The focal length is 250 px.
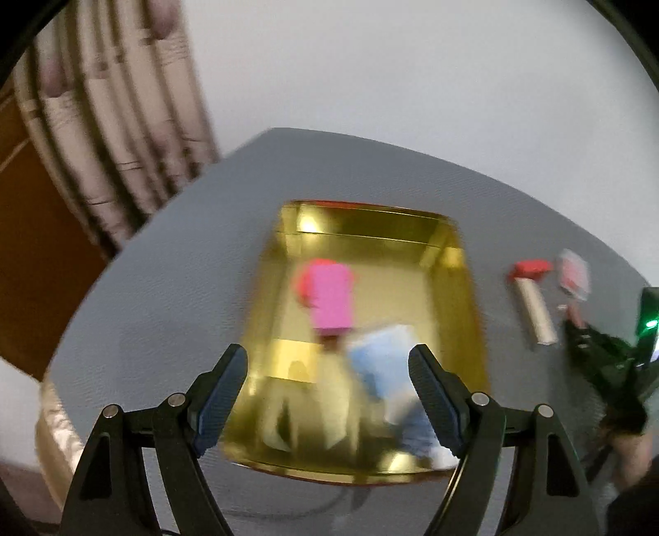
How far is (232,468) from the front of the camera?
0.146 metres

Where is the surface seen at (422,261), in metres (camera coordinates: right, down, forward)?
(0.107, -0.021, 0.271)

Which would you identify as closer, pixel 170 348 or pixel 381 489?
pixel 381 489

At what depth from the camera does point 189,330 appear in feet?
0.696

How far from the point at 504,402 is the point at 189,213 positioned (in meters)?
0.448

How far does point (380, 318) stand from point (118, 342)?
0.904ft

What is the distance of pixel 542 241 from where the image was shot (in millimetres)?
331

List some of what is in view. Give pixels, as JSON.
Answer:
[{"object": "pink block", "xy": [331, 297]}]

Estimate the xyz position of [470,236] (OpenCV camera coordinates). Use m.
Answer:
(0.205, -0.063, 0.316)

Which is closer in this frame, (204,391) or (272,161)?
(204,391)

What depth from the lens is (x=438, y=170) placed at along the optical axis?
1.394ft

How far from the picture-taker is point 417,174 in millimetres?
402

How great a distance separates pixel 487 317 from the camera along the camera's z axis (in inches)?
9.38

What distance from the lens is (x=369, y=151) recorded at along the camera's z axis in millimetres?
439

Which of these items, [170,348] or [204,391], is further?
[170,348]

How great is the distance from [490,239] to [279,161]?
36.6 cm

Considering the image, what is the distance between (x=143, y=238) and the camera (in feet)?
0.920

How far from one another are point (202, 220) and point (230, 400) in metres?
0.285
